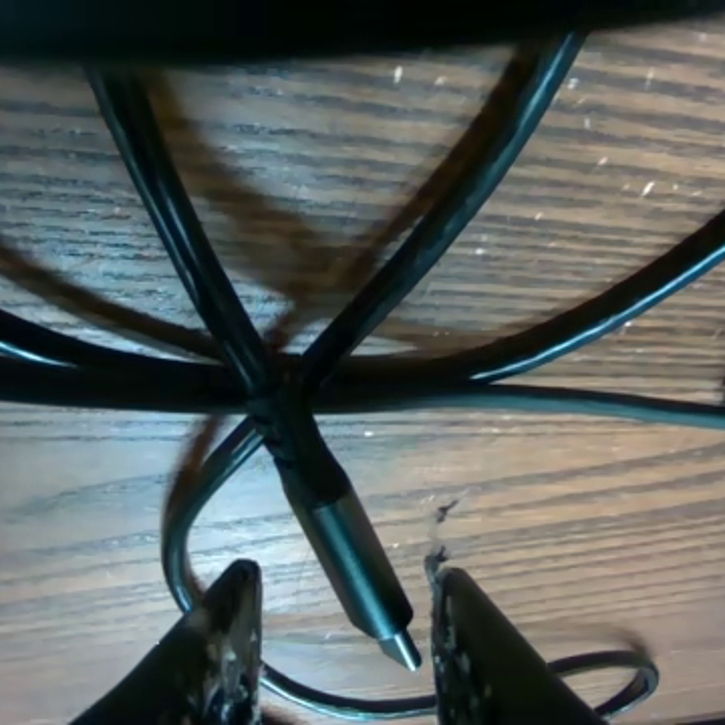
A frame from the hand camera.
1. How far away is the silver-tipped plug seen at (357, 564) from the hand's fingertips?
12 millimetres
